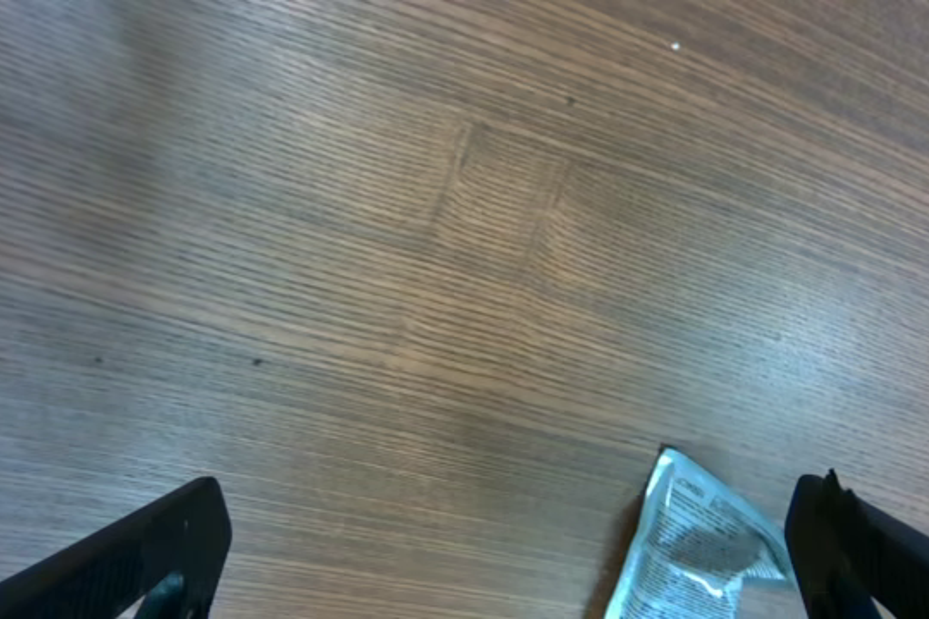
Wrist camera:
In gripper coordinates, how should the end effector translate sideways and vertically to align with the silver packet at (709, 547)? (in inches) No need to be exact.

Move 3 in to the right and 5 in down.

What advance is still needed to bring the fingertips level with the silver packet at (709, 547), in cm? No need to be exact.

10 cm ahead.

